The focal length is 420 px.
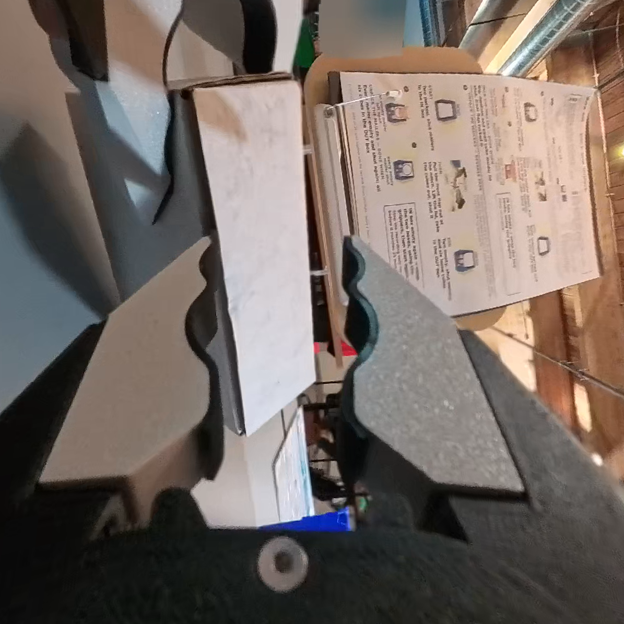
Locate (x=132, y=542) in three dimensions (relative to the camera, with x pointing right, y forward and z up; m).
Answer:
(-0.022, 0.053, -0.028)

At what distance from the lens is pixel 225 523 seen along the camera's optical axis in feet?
1.30

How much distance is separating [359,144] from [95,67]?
0.38 metres

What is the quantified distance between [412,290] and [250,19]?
0.417ft

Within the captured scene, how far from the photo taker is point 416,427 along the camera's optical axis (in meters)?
0.07

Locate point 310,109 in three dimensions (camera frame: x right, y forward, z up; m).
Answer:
(-0.002, 0.435, 0.222)

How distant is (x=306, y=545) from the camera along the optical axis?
5.5 cm

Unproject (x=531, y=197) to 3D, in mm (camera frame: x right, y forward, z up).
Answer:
(287, 560, 155)

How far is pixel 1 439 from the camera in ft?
0.22

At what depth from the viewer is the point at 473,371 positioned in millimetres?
85

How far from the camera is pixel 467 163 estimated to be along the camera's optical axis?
1.640ft

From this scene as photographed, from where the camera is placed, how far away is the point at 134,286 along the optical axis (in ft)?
0.66

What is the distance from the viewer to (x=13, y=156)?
0.17 meters

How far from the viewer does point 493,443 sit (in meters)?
0.07

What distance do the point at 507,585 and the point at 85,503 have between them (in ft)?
0.18
